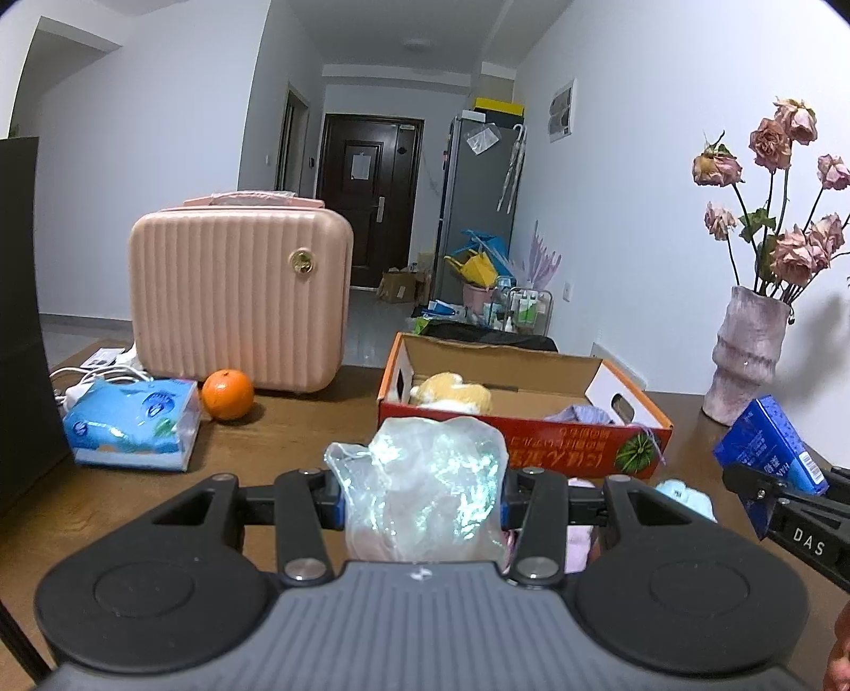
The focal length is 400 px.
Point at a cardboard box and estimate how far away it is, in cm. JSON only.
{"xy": [397, 286], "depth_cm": 428.2}
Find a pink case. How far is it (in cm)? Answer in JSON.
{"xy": [246, 288], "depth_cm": 44.7}
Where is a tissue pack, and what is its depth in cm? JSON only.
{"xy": [139, 423], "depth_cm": 30.8}
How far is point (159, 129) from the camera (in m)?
2.076
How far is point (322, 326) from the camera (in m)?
0.473
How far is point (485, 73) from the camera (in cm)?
306.7
